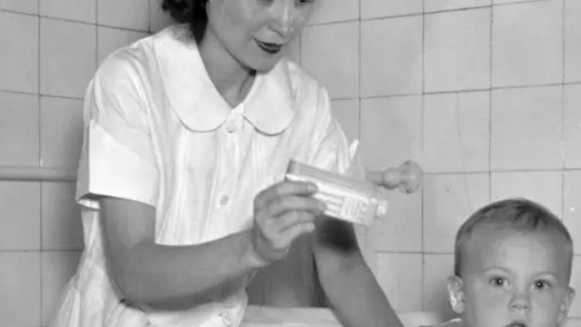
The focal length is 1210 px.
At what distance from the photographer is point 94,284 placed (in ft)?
6.58

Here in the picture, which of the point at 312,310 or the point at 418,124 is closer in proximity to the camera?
the point at 312,310

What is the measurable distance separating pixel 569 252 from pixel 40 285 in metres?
1.48

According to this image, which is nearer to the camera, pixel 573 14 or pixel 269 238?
pixel 269 238

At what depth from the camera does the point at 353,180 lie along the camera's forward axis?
1596mm

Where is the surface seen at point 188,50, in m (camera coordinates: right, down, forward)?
(-0.17, -0.19, 2.04)

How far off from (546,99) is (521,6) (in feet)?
0.72

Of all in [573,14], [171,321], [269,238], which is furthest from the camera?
[573,14]

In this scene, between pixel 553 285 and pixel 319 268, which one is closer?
pixel 553 285

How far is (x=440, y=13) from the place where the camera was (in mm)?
2814

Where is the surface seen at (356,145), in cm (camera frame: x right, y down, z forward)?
(12, -3, 218)

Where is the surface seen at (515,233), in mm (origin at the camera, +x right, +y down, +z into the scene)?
(305, 95, 1637)

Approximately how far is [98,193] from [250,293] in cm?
108

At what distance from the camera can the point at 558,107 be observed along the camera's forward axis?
8.61 feet

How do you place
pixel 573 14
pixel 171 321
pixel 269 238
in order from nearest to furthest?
pixel 269 238 → pixel 171 321 → pixel 573 14

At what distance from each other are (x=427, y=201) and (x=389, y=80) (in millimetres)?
308

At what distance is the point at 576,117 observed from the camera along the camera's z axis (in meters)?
2.60

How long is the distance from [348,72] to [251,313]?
77 cm

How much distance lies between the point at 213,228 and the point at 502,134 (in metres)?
0.89

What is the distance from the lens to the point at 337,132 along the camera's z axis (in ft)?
7.19

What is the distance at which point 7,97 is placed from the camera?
2.71 metres

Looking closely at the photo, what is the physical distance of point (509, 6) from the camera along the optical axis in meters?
2.70

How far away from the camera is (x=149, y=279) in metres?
1.79
